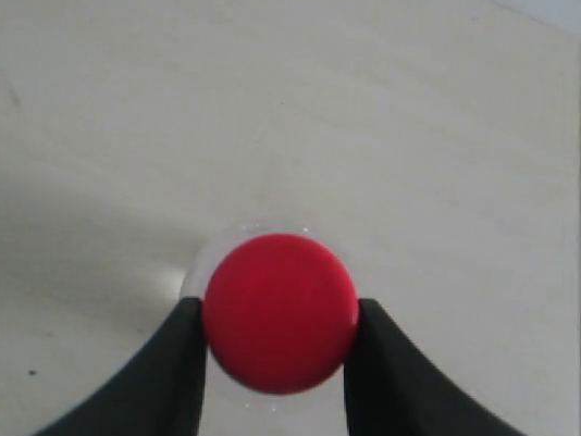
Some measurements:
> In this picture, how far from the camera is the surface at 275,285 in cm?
10.9 cm
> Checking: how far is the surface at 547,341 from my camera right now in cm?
38.0 cm
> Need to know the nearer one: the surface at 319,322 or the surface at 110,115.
the surface at 319,322
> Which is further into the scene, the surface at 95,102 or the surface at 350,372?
the surface at 95,102
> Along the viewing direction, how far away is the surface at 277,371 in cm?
10.6 cm
